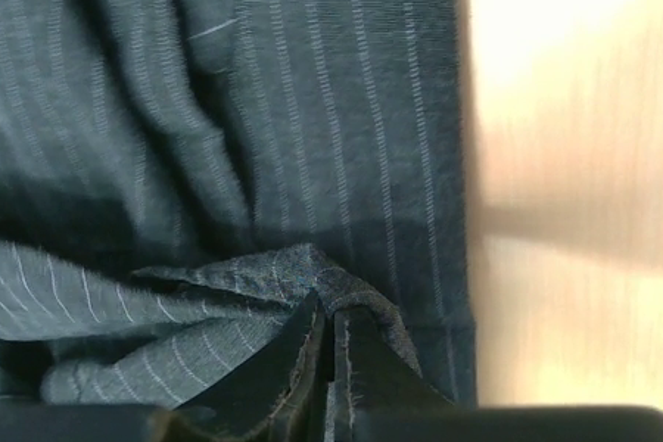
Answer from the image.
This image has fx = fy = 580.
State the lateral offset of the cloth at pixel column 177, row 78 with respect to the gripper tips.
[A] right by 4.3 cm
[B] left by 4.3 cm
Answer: [B]
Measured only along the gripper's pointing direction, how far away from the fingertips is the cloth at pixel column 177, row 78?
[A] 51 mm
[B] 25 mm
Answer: [A]
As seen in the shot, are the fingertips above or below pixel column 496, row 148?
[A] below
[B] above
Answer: [A]
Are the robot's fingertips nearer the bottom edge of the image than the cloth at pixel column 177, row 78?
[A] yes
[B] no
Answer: [A]
